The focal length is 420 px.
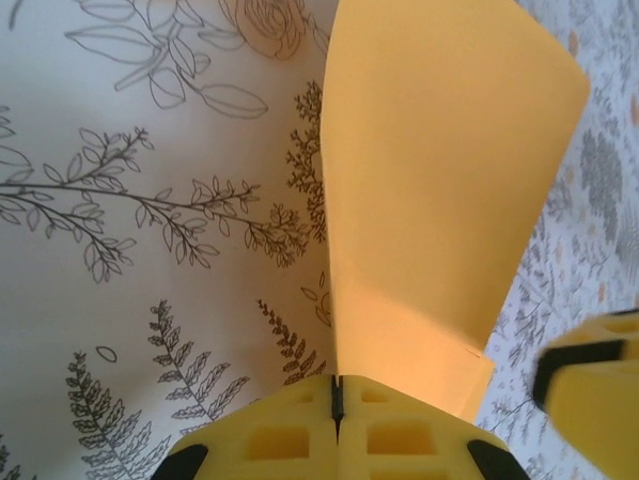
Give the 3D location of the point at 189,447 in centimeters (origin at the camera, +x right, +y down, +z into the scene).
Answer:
(-1.9, 3.1, 6.2)

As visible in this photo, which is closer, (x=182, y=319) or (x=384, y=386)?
(x=384, y=386)

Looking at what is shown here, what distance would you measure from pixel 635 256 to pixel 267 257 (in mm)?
538

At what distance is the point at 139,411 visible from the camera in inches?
3.79

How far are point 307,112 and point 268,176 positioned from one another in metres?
0.026

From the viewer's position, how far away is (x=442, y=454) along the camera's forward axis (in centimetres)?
5.9

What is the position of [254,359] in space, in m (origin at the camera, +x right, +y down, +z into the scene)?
(-0.018, 0.034, 0.118)

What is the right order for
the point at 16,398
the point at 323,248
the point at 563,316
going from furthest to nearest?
the point at 563,316 > the point at 323,248 > the point at 16,398

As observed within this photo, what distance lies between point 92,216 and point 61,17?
4.1 centimetres

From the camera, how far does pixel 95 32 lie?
90mm

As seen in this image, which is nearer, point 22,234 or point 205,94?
point 22,234

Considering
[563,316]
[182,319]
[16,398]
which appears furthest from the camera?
[563,316]

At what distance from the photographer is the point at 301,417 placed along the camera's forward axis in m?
0.070

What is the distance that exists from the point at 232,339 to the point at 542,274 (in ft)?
0.770

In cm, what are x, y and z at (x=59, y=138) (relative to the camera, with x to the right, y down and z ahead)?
(-5.3, -2.1, 8.6)

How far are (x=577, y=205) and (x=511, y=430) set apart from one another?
19.0cm

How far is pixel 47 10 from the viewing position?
8.4 cm

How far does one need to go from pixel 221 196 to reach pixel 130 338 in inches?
1.62

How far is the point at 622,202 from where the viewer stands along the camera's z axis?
1.444 ft

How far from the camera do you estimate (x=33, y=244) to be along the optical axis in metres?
0.083

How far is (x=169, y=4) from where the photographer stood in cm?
10.1

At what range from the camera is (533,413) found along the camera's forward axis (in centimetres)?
26.3

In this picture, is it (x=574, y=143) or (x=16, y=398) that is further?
(x=574, y=143)
